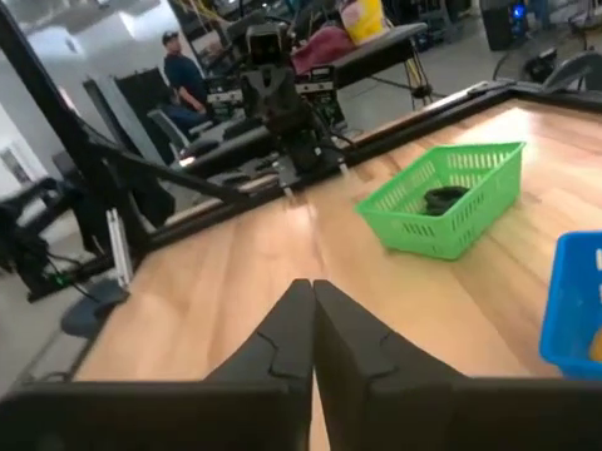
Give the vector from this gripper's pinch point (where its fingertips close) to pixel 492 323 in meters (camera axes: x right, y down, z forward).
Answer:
(0.139, 0.055, 0.202)

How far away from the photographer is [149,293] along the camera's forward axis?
0.616 m

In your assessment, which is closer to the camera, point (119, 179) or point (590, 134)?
point (590, 134)

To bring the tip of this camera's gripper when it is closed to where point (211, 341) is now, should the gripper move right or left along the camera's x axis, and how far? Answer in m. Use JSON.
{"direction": "left", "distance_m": 0.102}

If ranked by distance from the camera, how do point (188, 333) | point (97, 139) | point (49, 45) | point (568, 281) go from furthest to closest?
point (49, 45)
point (97, 139)
point (188, 333)
point (568, 281)

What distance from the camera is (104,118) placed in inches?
203.05

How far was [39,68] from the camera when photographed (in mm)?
646

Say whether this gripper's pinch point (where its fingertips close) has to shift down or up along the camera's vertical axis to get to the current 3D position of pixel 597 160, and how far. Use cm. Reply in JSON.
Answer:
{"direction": "up", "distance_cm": 8.7}

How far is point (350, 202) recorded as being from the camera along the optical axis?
0.610 meters

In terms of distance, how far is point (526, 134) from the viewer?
0.575m

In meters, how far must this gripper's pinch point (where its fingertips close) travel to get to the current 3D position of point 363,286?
0.316

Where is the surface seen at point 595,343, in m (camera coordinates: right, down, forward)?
(0.178, 0.072, 0.256)

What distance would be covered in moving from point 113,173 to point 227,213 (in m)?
0.224

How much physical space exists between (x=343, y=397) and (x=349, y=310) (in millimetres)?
18

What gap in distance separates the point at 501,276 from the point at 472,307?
1.71 inches

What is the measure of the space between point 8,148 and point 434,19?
19.793 ft

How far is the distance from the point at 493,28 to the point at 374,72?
4425 mm

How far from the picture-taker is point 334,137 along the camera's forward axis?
78.7cm

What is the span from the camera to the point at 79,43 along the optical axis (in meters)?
4.768

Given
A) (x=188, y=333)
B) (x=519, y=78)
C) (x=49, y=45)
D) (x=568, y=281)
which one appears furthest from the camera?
(x=49, y=45)

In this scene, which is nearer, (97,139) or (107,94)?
(97,139)

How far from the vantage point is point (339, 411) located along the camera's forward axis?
0.253 ft

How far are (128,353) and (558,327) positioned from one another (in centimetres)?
44.7

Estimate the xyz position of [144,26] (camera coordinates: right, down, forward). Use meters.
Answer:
(-1.891, -2.402, 4.761)

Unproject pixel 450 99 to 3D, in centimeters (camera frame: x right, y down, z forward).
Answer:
(29.5, -25.0, 82.4)

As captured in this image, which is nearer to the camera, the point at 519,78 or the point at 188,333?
the point at 188,333

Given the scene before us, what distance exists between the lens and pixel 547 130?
1.825ft
